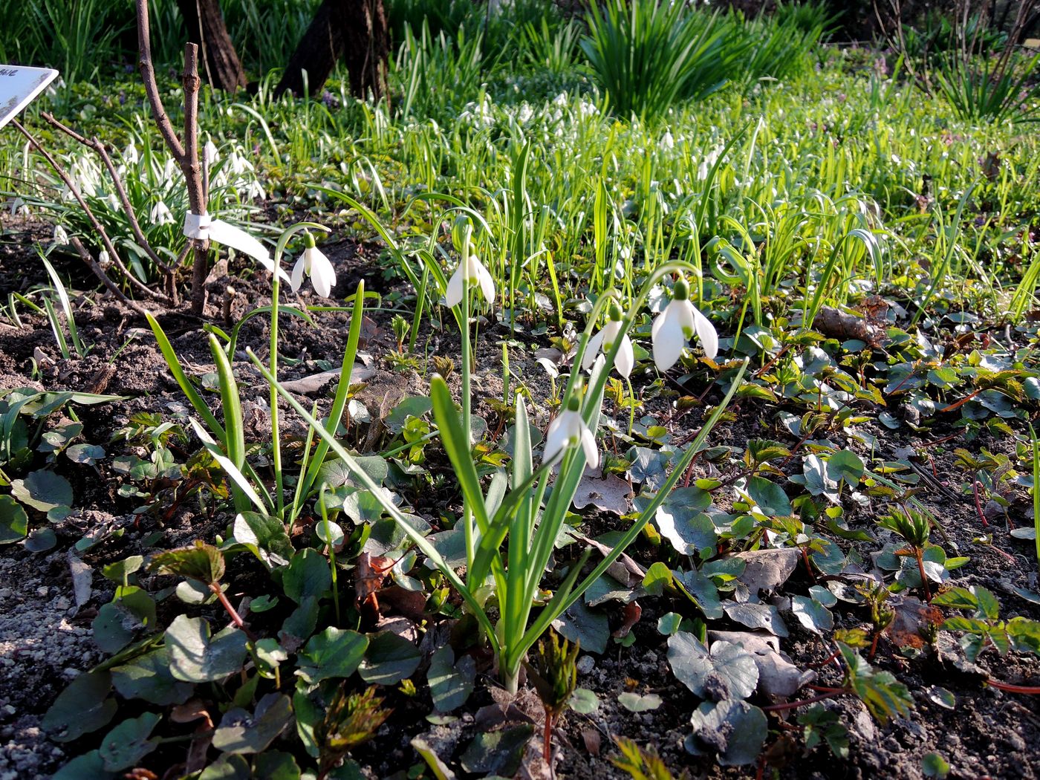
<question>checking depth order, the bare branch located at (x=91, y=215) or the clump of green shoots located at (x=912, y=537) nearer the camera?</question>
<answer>The clump of green shoots.</answer>
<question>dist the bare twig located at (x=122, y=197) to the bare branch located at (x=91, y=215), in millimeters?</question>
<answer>Roughly 30 mm.</answer>
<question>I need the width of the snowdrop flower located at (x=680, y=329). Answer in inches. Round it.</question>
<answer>Roughly 1 in.</answer>
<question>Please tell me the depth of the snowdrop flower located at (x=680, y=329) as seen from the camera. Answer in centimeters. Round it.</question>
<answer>Roughly 40 cm.</answer>
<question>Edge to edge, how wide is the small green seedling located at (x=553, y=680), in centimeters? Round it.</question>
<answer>Roughly 2 cm.</answer>
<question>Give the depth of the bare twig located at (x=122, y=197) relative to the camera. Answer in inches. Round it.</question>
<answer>Roughly 28 in.</answer>
